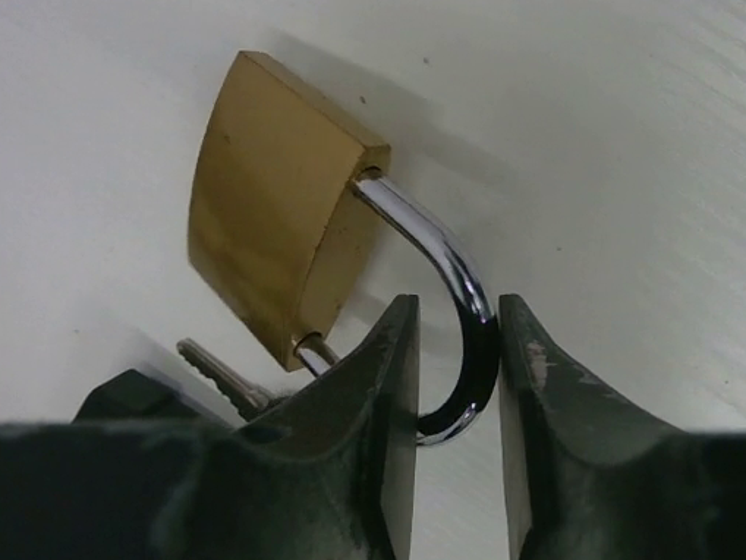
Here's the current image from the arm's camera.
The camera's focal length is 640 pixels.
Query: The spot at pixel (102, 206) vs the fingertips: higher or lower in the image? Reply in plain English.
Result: In the image, the spot at pixel (102, 206) appears higher than the fingertips.
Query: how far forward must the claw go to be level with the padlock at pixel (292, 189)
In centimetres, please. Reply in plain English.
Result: Only counting the approach direction, the padlock at pixel (292, 189) is forward of the fingertip plane by 2.2 cm.
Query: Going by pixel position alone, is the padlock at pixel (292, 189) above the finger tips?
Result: Yes.
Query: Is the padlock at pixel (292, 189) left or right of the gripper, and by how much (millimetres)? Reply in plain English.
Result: I need to move sideways to line up with the padlock at pixel (292, 189), and the move is 39 mm left.
